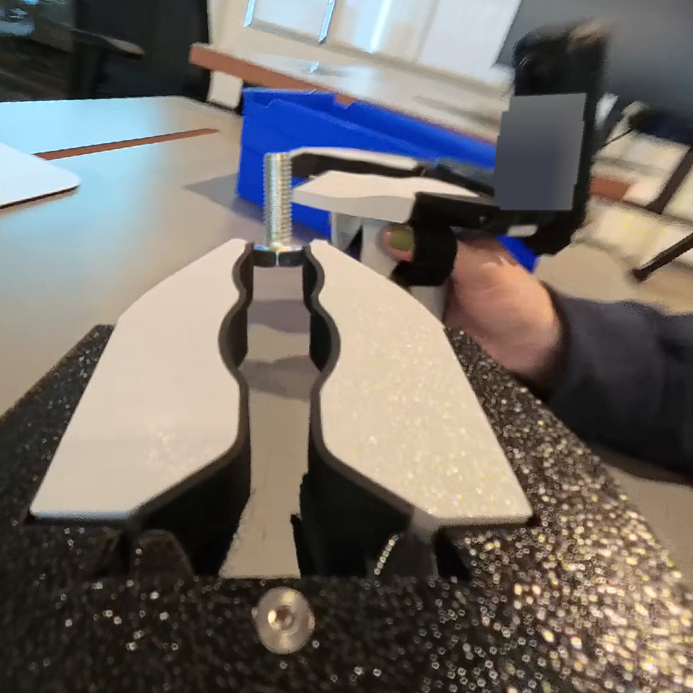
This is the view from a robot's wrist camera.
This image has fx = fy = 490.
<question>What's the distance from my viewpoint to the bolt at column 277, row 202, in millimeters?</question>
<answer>Its depth is about 123 millimeters.</answer>
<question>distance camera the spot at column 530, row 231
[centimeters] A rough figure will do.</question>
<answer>Its depth is about 27 centimeters.</answer>
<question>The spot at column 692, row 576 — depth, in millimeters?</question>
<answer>Depth: 257 millimeters.</answer>
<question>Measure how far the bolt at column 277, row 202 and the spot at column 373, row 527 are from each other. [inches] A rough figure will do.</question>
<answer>The distance is about 3 inches.</answer>
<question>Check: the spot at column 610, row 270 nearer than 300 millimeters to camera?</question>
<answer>No</answer>
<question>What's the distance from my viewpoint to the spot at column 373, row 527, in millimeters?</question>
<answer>I'd estimate 75 millimeters.</answer>
